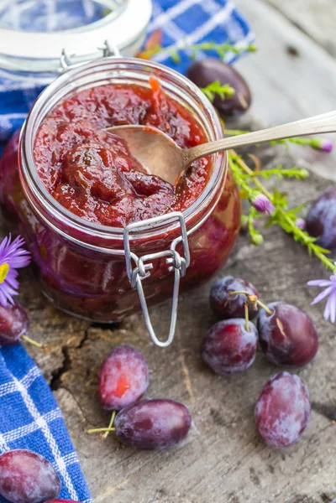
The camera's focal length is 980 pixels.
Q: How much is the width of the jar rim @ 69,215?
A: 0.093 m
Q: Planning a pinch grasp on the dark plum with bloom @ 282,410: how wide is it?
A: 0.026 m
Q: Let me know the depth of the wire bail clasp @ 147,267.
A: 0.437 m
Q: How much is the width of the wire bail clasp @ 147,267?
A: 0.027 m
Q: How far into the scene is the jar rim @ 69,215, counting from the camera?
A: 0.431 m
